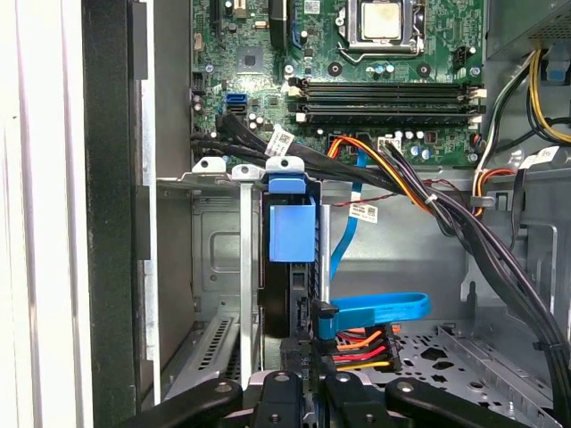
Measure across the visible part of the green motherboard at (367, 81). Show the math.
Real size ≈ 24.0 cm
Edge pixels: (194, 78), (480, 83)
Size in pixels = √((480 − 194)² + (83 − 78)²) = 286 px
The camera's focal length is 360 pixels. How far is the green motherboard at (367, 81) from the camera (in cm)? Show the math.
Distance from the camera = focal length × real size / size in pixels = 360 × 24.0 / 286 = 30.2 cm
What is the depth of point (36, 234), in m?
0.321
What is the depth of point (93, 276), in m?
0.146
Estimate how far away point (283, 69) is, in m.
0.297
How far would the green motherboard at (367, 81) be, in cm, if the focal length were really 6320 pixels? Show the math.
Distance from the camera = focal length × real size / size in pixels = 6320 × 24.0 / 286 = 530.3 cm
